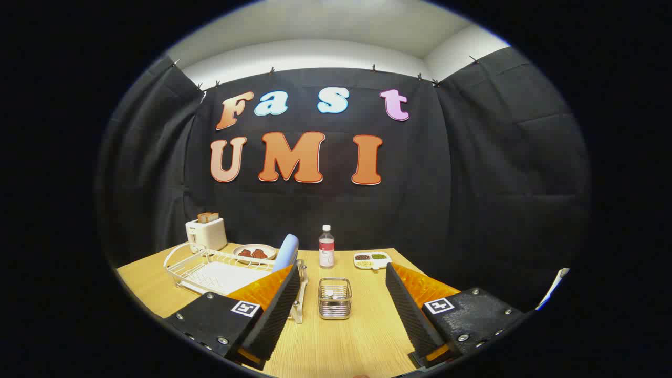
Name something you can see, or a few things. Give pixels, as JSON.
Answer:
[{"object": "light wooden table", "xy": [341, 341]}]

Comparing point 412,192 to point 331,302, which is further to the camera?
point 412,192

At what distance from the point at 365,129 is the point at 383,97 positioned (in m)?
0.307

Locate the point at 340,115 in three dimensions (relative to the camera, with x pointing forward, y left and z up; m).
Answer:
(0.863, 0.005, 0.513)

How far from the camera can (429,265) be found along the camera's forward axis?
32.98 inches

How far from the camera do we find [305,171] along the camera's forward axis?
0.867 metres

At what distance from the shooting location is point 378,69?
87.7 cm

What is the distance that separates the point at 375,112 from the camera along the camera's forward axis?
2.844 ft

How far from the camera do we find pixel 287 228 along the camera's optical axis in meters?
0.874

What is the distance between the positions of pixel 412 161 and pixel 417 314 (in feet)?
3.058

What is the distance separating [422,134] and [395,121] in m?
0.180

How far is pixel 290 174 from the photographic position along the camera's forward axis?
34.07 inches

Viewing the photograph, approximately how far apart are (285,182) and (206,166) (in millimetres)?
601

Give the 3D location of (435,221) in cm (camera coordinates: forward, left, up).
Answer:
(83.2, -51.4, -15.8)

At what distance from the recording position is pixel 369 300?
1.225 feet

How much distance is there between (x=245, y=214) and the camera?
0.867 meters

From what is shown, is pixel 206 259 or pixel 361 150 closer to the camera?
pixel 206 259
